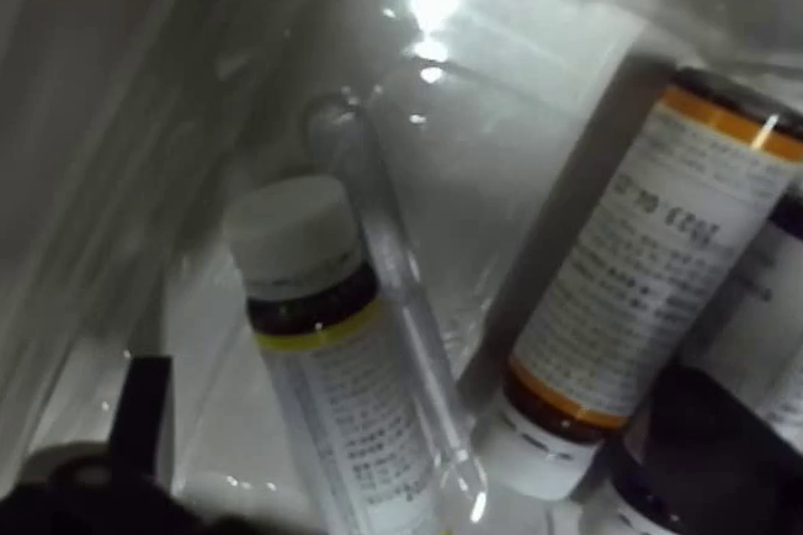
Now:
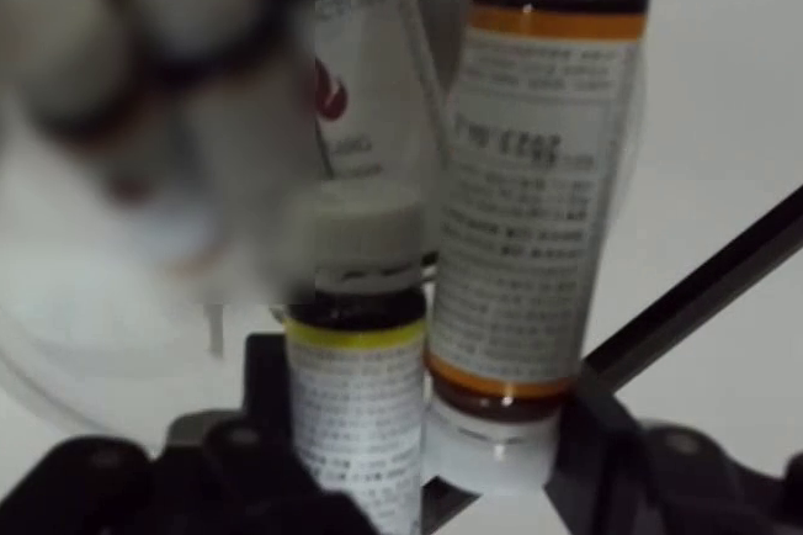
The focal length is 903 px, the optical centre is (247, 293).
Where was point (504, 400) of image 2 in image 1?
moved
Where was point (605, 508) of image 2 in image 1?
on the gripper
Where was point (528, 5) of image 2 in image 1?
moved
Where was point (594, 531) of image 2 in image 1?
on the gripper
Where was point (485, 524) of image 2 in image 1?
out of view
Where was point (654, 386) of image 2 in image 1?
out of view
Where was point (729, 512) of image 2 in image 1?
on the gripper
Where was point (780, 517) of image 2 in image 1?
on the gripper
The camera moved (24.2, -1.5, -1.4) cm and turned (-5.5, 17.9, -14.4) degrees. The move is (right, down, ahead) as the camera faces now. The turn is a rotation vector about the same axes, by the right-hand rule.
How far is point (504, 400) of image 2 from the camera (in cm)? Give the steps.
Same point in image 1: it moved, so can't triangulate
Estimated depth ~ 15.1 cm
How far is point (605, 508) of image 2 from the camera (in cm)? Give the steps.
Same point in image 1: it moves with the camera, so can't triangulate
Estimated depth ~ 13.5 cm
